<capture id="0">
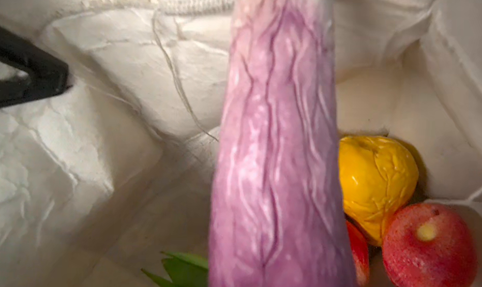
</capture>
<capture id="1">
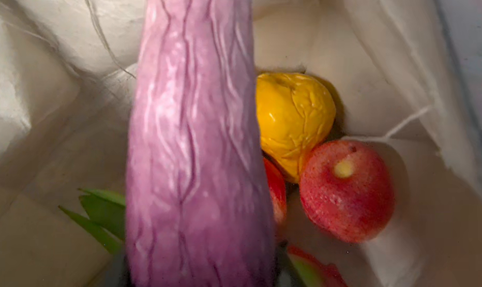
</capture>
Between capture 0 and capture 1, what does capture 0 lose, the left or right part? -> right
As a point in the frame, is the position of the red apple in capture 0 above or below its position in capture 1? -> below
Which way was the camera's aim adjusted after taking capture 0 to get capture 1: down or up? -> down
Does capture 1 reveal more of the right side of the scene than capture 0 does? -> yes
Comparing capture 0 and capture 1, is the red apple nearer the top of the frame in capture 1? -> yes
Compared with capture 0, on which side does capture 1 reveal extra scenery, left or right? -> right
